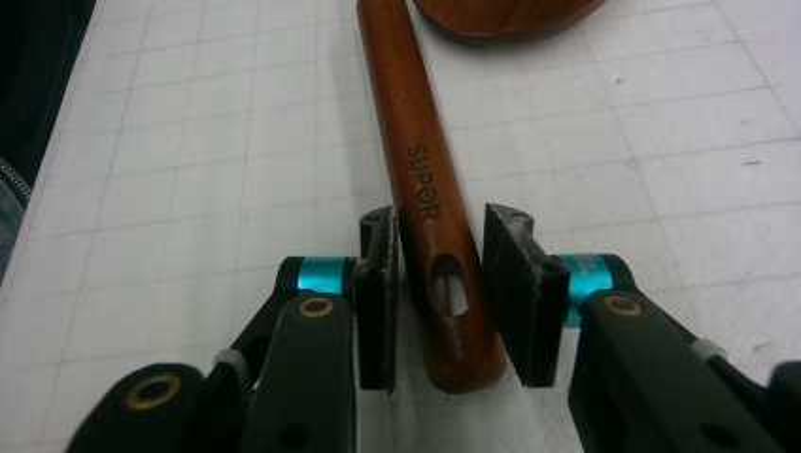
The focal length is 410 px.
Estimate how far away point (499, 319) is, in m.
0.083
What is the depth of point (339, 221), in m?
0.121
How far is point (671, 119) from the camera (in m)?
0.125
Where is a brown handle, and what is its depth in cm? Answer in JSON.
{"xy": [463, 346], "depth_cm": 8.2}
